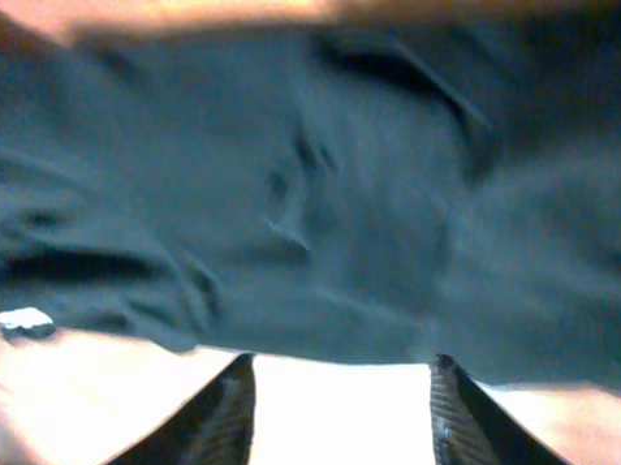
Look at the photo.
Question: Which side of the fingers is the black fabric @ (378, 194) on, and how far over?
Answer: The lateral shift required before the jaws line up with the black fabric @ (378, 194) is 1.6 cm right.

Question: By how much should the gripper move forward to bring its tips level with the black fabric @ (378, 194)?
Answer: For the fingertips to be even with the black fabric @ (378, 194), the arm must advance 12.3 cm.

